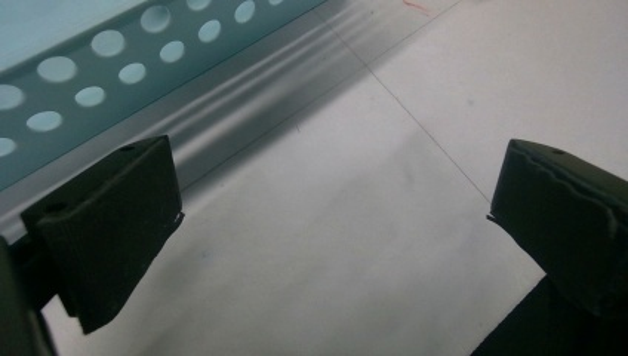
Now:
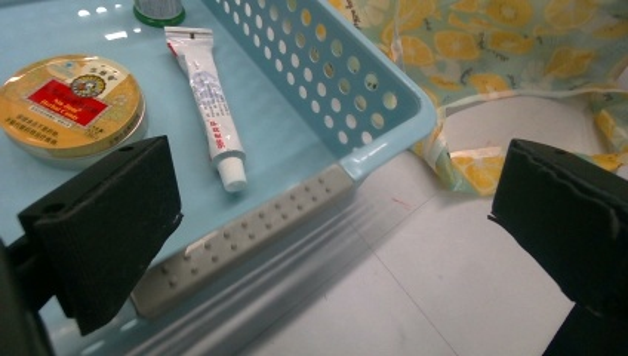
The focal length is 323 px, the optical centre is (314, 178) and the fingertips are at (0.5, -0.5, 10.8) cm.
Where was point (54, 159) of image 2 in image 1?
out of view
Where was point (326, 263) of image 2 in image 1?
[301, 87]
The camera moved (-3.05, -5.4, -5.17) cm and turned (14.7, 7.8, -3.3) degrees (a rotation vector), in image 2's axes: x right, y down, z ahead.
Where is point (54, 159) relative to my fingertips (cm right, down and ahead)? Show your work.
Match in image 1: out of view, so can't triangulate
Depth ≈ 17.1 cm
Right of the camera ≈ -14.0 cm
Down from the camera ≈ -1.0 cm
From the fingertips = (right, down, depth) − fingertips = (-14.0, -1.0, 17.1) − (0.5, -0.5, 10.8) = (-14.5, -0.5, 6.3) cm
Between the fingers? no
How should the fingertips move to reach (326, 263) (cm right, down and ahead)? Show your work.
Match in image 1: (301, 87)
Lens distortion: small
Without the rotation = (301, 87) rotated by (-14.7, -7.8, 3.3) degrees = (260, 170)
Disparity in y = 170 − 263 = -93 px
Pixels from centre = 170 − 178 = -8 px
Depth = (focal length × move down − pixels from centre × move ahead) / disparity = (323 × (-5.4) − (-8) × (-5.17)) / (-93) = (-1744.2 − 41.36) / (-93) = -1785.56 / (-93) = 19.2 cm
Right of the camera = (x − centre x) × depth / focal length = (326 − 314) × 19.2 / 323 = 0.7 cm
Down from the camera = (y − centre y) × depth / focal length = (263 − 178) × 19.2 / 323 = 5.1 cm
From the fingertips = (right, down, depth) − fingertips = (0.7, 5.1, 19.2) − (0.5, -0.5, 10.8) = (0.2, 5.6, 8.4) cm
Between the fingers? no
